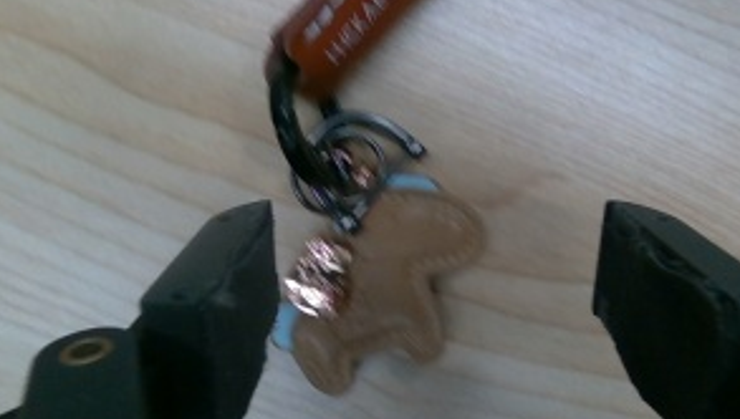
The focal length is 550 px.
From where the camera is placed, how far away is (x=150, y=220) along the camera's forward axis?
133 millimetres

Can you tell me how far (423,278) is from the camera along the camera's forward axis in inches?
4.98

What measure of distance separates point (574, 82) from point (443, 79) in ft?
0.097

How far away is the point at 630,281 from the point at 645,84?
0.056 metres

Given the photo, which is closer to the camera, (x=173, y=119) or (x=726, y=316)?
(x=726, y=316)

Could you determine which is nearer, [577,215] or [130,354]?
[130,354]

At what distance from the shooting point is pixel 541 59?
121mm

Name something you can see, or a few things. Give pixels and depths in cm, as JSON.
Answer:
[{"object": "keychain", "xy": [385, 273], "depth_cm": 12.7}]

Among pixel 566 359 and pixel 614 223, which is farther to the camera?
pixel 566 359

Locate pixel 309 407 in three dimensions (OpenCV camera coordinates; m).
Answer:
(-0.015, 0.050, 0.140)

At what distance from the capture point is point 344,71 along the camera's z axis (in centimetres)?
11.0

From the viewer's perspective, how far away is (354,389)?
139mm

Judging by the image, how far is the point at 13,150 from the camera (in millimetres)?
132

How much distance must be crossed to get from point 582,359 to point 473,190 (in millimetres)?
51

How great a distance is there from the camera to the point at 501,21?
0.394 ft

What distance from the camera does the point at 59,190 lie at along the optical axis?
0.133 meters

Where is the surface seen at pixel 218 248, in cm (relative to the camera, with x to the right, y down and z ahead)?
(-2.2, 0.6, 8.1)

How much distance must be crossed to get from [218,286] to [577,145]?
0.089m
